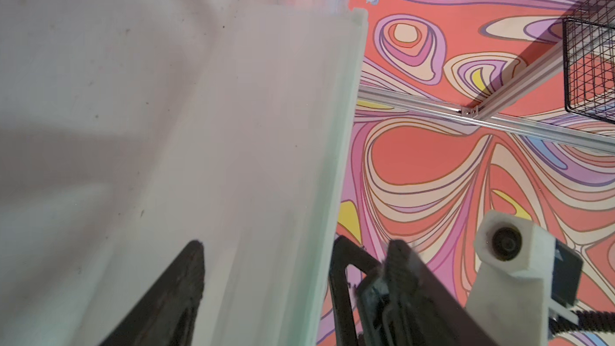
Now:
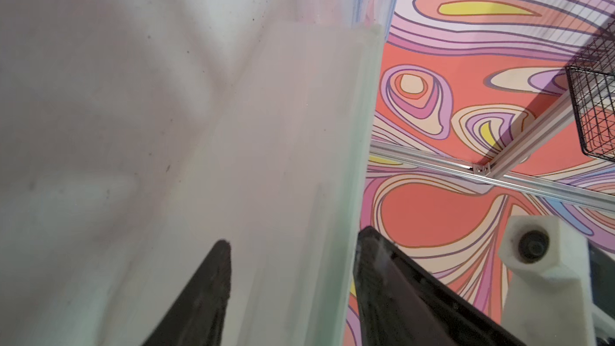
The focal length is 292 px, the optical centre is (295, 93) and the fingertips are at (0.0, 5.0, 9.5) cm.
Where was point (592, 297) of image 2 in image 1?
[551, 292]
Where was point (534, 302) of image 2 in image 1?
[500, 289]
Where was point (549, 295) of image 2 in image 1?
[513, 287]
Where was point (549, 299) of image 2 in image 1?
[513, 290]
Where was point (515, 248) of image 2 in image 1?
[489, 241]
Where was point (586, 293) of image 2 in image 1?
[547, 290]
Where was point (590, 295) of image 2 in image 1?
[550, 291]
